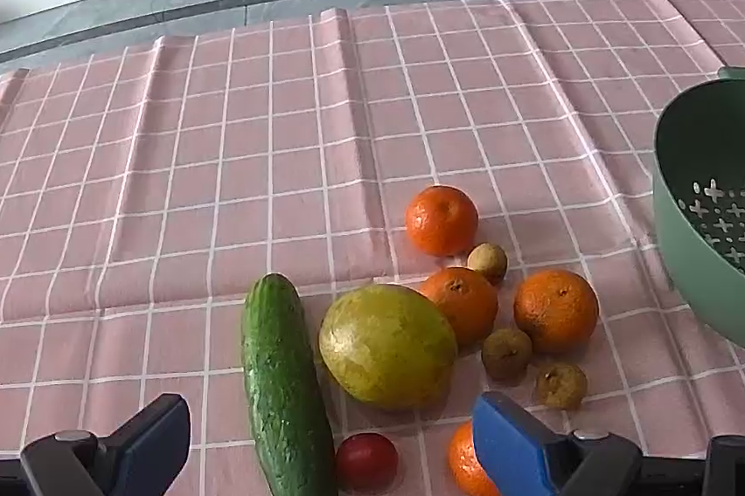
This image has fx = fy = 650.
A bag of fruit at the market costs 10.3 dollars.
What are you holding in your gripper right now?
Nothing, the gripper is empty

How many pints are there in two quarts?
There are four pints in two quarts.

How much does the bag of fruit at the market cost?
The bag of fruit costs 10.3 dollars.

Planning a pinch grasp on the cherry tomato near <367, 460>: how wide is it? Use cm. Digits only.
3.1

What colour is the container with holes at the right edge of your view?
Dark green

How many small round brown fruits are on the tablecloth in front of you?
Three

